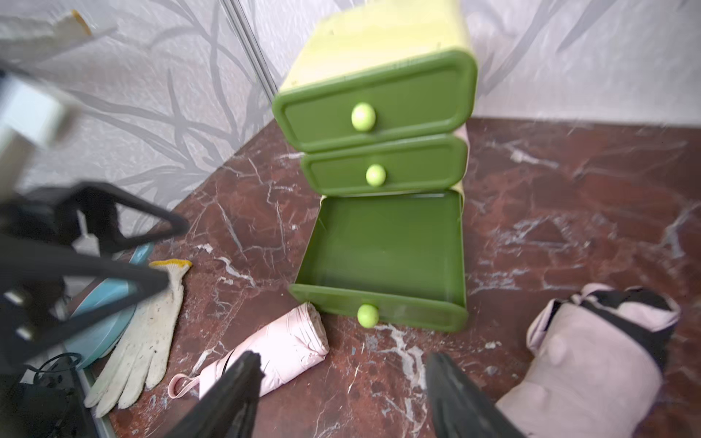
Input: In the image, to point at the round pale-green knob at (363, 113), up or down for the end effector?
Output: up
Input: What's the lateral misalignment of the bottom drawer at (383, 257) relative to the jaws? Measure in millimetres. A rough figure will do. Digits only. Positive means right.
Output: +55
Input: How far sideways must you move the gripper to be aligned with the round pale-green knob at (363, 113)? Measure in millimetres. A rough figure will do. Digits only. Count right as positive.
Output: +18
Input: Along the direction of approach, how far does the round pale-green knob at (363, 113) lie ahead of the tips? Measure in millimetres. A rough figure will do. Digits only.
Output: 191
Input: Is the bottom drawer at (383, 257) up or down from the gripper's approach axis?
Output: down
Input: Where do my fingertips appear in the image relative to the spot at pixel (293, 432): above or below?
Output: above
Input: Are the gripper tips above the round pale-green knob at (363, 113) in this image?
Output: no
